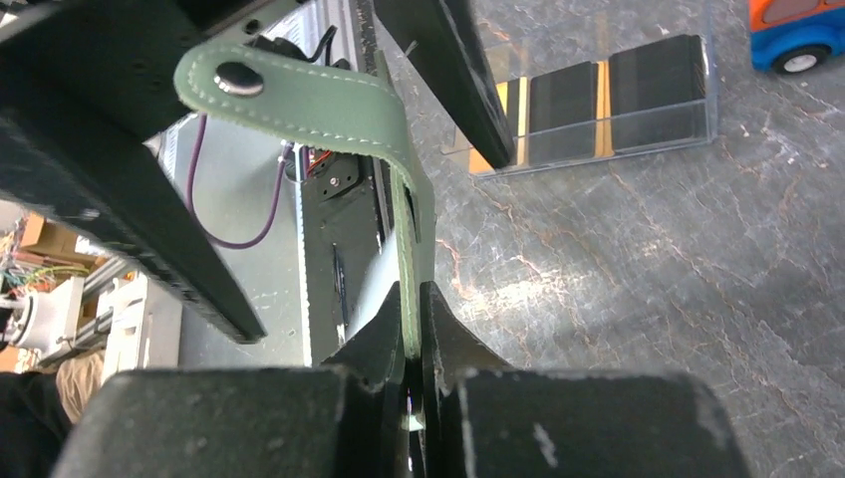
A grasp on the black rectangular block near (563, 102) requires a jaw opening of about 0.06 m.
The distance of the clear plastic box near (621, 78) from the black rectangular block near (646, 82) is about 0.02 m.
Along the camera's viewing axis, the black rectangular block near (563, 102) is 0.37 m out.
